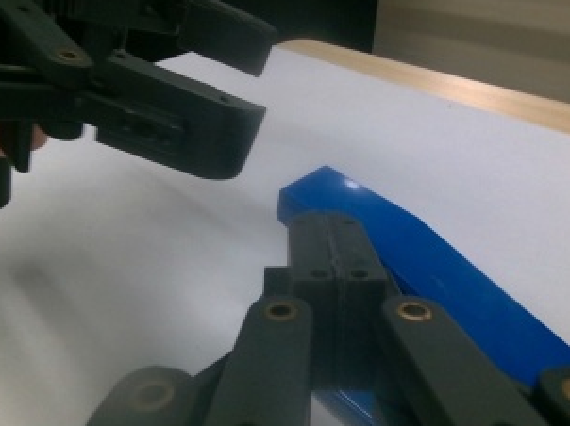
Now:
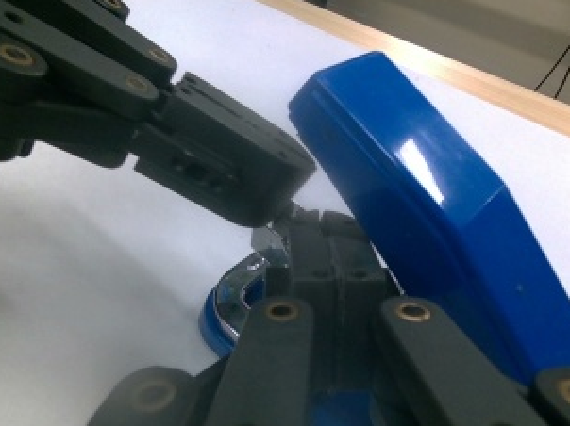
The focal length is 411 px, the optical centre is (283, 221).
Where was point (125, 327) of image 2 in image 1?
[192, 329]
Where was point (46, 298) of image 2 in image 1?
[131, 308]
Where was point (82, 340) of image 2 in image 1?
[159, 339]
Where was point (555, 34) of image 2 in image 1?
out of view
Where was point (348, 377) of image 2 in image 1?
moved
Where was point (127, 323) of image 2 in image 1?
[194, 326]
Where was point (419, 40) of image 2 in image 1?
[470, 70]
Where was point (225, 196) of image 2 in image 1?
moved
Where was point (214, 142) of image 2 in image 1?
moved
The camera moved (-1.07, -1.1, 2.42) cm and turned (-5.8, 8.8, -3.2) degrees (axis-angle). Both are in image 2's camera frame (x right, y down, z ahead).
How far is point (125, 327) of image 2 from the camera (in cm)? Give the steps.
In image 1: (192, 329)
Lens distortion: small
With the camera's turn undone = (192, 329) rotated by (5.8, -8.8, 3.2) degrees = (121, 282)
Parallax in y = 282 - 327 = -45 px
Pixels from centre = 282 - 221 = 61 px
Depth = (focal length · move down - pixels from centre · move ahead) / parallax = (411 · (-1.1) - 61 · 2.42) / (-45) = (-452.1 - 147.62) / (-45) = -599.72 / (-45) = 13.3 cm
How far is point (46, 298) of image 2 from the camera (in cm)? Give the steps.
In image 1: (131, 308)
Lens distortion: small
With the camera's turn undone = (131, 308) rotated by (5.8, -8.8, 3.2) degrees = (54, 259)
Parallax in y = 259 - 298 = -39 px
Pixels from centre = 259 - 221 = 38 px
Depth = (focal length · move down - pixels from centre · move ahead) / parallax = (411 · (-1.1) - 38 · 2.42) / (-39) = (-452.1 - 91.96) / (-39) = -544.06 / (-39) = 14.0 cm
